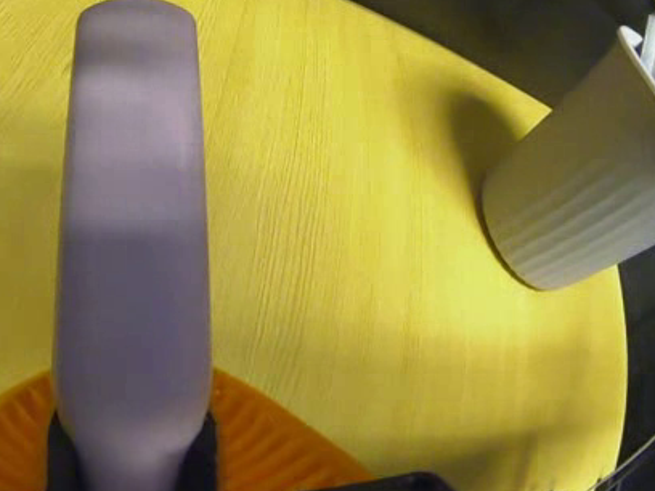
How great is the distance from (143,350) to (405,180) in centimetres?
43.0

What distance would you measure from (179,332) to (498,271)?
47.6 cm

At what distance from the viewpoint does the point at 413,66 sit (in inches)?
24.13

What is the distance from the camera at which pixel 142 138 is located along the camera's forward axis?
0.11m

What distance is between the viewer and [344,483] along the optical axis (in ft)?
0.33

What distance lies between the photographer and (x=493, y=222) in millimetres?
534

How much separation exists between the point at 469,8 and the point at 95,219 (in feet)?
2.08

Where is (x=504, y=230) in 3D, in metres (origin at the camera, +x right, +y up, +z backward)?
(0.190, 0.008, -0.524)

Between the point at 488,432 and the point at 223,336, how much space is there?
11.23 inches

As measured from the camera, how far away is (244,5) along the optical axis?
0.50m

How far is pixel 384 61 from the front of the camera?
0.58m

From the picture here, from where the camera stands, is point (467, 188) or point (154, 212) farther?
point (467, 188)

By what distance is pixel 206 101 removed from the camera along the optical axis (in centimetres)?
41.3

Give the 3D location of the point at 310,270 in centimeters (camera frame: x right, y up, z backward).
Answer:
(-1.2, -2.2, -40.1)

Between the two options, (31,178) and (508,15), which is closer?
(31,178)

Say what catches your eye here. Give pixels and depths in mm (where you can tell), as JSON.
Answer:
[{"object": "small broom", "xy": [130, 194], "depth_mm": 108}, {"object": "white ribbed garbage bin", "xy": [601, 178]}]

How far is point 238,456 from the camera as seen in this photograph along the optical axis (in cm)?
10.5

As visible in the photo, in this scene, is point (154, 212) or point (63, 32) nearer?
point (154, 212)
